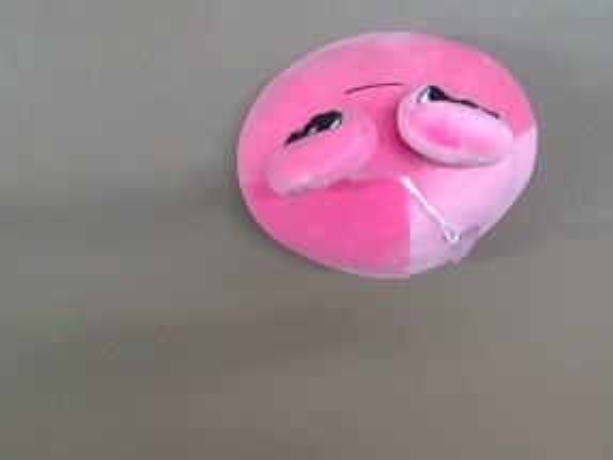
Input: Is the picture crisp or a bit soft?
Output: A bit soft
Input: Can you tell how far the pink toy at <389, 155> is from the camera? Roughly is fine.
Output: 45 cm, roughly.
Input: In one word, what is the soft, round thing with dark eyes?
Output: Plushie
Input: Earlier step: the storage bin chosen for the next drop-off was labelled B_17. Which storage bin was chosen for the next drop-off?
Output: B_17
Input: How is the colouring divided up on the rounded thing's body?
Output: Most of it is a deeper pink, with a paler pink section on one side.
